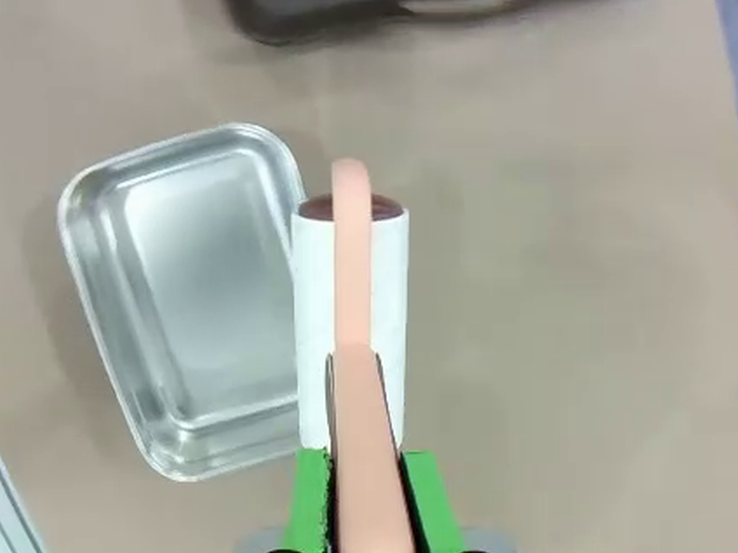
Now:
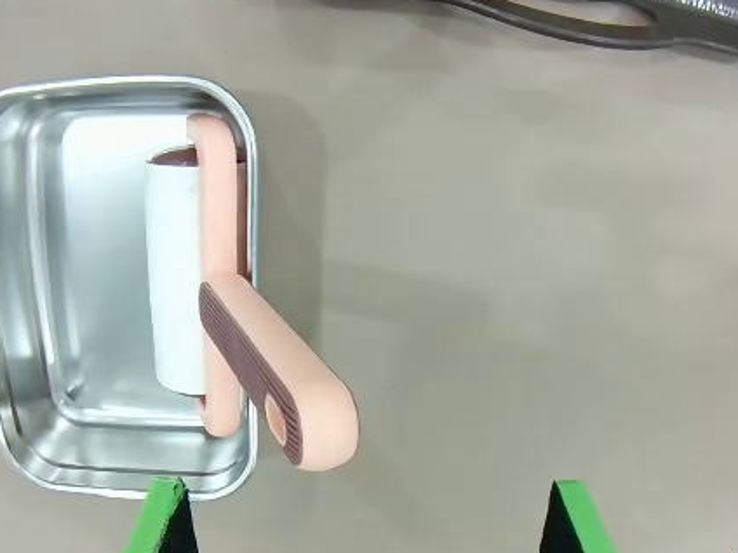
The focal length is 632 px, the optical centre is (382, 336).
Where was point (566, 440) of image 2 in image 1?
[571, 322]
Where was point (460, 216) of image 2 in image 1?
[436, 174]
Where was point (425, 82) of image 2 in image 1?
[381, 86]
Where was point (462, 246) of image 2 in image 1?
[444, 195]
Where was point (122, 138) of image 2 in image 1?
[171, 190]
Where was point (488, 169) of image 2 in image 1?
[445, 134]
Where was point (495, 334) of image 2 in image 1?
[490, 255]
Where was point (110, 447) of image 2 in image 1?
[223, 438]
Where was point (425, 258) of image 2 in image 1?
[421, 213]
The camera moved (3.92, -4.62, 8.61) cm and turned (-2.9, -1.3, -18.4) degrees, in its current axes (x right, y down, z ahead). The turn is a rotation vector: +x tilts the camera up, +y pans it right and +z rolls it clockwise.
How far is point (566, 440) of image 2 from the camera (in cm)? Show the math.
Same point in image 1: (571, 322)
Lens distortion: small
With the camera's turn undone = (571, 322) rotated by (2.9, 1.3, 18.4) degrees = (586, 353)
Shift in y = 353 − 440 = -87 px
Pixels from centre = 353 − 336 = 17 px
Depth = (focal length × move down − pixels from centre × move ahead) ÷ shift = (632 × (-4.62) − 17 × 8.61) ÷ (-87) = (-2919.84 − 146.37) ÷ (-87) = -3066.21 ÷ (-87) = 35.2 cm
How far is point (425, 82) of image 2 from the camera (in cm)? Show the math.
Same point in image 1: (381, 86)
Lens distortion: too large to triangulate
Depth ≈ 26.9 cm
